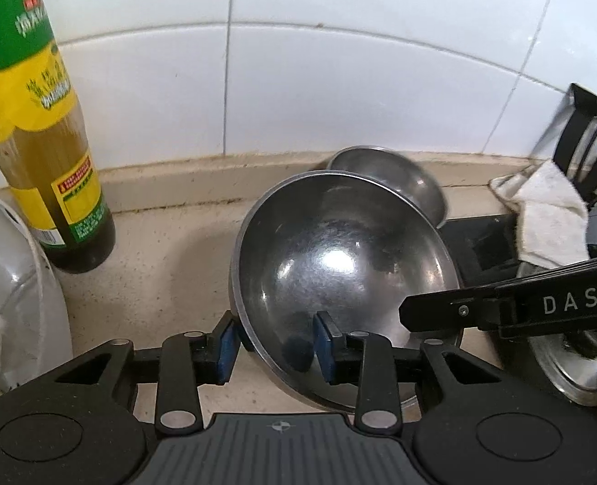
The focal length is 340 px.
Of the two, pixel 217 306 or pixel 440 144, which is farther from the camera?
pixel 440 144

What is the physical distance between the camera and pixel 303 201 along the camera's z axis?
171 millimetres

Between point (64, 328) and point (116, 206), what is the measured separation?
0.442 ft

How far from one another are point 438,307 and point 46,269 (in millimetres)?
248

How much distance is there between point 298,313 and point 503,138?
1.310 ft

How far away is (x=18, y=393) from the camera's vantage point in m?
0.052

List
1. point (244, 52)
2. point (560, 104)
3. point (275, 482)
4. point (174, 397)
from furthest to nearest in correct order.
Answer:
point (560, 104), point (244, 52), point (174, 397), point (275, 482)

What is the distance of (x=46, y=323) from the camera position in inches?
6.29

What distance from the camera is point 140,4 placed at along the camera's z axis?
17.5 centimetres

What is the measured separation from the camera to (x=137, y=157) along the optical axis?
274 millimetres

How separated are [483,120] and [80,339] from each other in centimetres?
47.3

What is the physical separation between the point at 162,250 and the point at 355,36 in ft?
0.803

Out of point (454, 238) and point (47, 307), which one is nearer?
point (47, 307)

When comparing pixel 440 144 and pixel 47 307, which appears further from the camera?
pixel 440 144

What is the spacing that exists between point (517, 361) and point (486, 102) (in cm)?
28.4

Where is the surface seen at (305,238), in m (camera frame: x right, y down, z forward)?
(0.004, -0.002, 0.179)

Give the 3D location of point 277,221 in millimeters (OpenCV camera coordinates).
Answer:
(-10, -10, 165)

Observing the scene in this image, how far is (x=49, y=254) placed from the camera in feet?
0.723

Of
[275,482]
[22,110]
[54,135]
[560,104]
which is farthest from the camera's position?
[560,104]

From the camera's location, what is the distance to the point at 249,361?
0.232 meters

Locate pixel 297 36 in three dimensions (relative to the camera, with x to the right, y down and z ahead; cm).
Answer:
(0.1, -16.0, 23.1)

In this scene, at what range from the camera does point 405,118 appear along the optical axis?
1.070 feet

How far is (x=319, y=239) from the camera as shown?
7.19 inches
